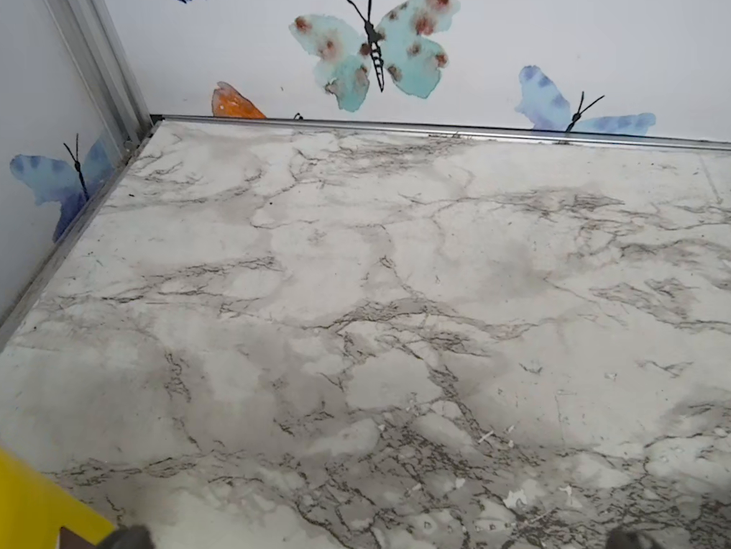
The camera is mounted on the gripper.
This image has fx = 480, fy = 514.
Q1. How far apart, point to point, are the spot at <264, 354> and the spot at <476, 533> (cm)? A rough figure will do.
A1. Approx. 16 centimeters

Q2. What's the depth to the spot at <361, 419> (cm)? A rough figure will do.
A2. Approx. 29 centimeters

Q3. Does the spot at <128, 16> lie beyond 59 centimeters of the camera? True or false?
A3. False

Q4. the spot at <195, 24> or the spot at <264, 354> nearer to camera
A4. The spot at <264, 354>

